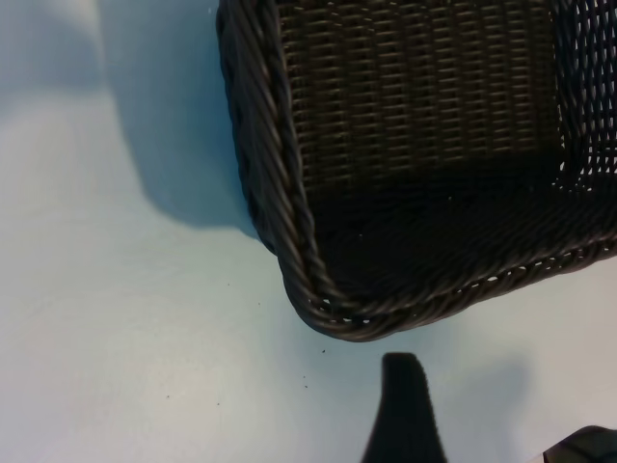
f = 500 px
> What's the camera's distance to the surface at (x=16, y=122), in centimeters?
20.8
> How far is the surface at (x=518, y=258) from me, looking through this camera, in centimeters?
23.3
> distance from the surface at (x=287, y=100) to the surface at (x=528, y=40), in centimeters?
20.4
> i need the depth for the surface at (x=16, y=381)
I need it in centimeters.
21.9
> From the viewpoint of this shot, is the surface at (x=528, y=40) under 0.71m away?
yep
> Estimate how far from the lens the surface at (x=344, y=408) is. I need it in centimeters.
30.2
